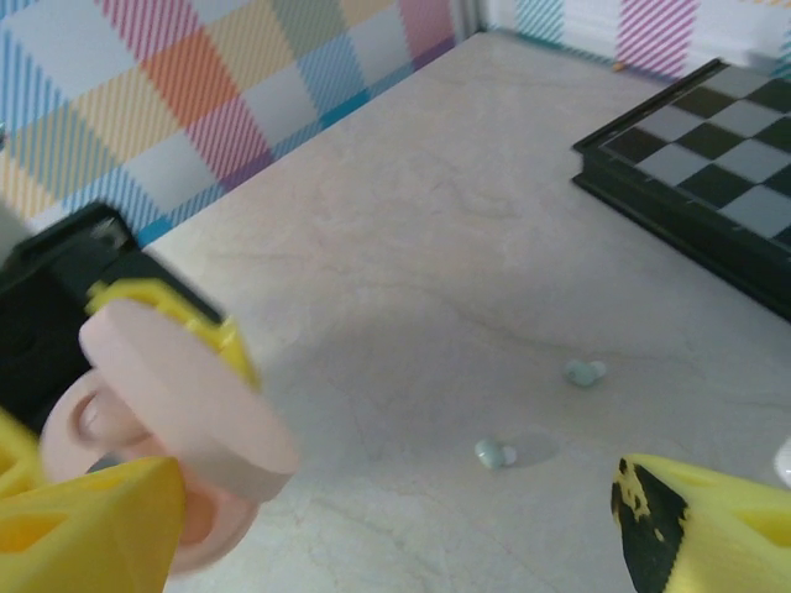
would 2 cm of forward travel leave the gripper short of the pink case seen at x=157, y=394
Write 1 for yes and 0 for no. 0
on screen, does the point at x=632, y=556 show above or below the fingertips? In the frame, the point at x=632, y=556 is below the fingertips.
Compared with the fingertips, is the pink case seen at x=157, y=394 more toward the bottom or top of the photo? The pink case seen at x=157, y=394 is closer to the top edge than the fingertips.
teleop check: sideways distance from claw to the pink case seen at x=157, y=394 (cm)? Approximately 5 cm to the left.
